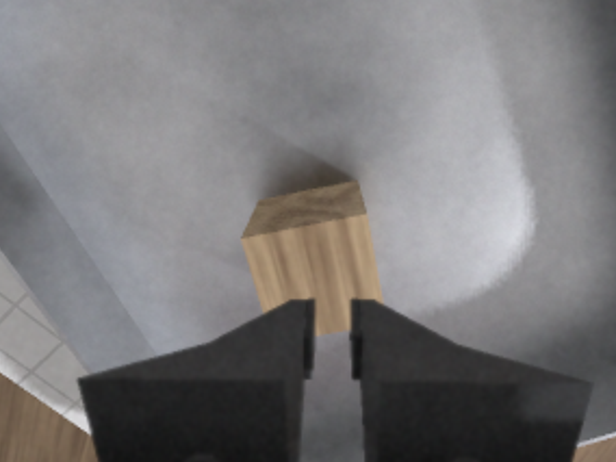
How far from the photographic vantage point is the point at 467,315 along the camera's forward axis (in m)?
0.244

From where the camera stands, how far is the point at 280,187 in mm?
222

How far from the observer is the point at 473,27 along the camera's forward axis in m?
0.191

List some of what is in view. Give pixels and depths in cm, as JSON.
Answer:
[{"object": "tray", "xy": [328, 57], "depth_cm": 19.9}, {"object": "block", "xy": [313, 252], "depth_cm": 17.8}]

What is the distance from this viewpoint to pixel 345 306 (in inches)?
7.34

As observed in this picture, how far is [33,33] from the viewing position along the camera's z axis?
201mm

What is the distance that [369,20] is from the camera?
0.193 meters
